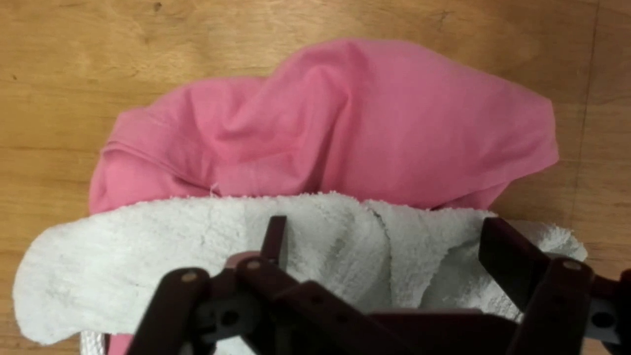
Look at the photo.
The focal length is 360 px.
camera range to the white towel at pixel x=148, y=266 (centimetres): 17.5
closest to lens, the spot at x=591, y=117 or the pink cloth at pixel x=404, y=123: pink cloth at pixel x=404, y=123
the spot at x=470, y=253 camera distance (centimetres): 15.8
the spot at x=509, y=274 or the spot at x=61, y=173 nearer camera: spot at x=509, y=274
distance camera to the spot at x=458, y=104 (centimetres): 16.7
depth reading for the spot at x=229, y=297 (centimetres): 11.0
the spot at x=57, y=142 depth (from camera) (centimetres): 22.6
